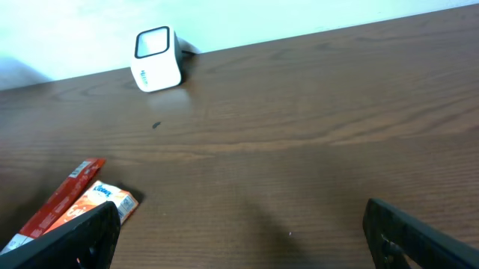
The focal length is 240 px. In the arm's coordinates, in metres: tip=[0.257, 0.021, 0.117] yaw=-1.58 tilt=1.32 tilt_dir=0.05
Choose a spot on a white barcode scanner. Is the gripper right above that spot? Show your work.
White barcode scanner: pixel (157, 59)
Spot straight below the gripper: below the image
Error right in the image ≈ -0.165 m
Error up in the image ≈ 0.376 m
Image right, in the arm's axes = (cos(yaw), sin(yaw)) = (cos(-1.58), sin(-1.58)) = (-0.009, -1.000)
Image up, in the arm's axes = (-sin(yaw), cos(yaw)) = (1.000, -0.009)
Move = error right · image right + error up · image up = -0.165 · (-0.009, -1.000) + 0.376 · (1.000, -0.009) = (0.377, 0.162) m
New position = tip + move = (0.257, 0.021) + (0.377, 0.162) = (0.634, 0.183) m
Distance to move = √(0.377² + 0.162²) = 0.410 m
Lined up (within 0.02 m)? 0.410 ≥ 0.02, so no
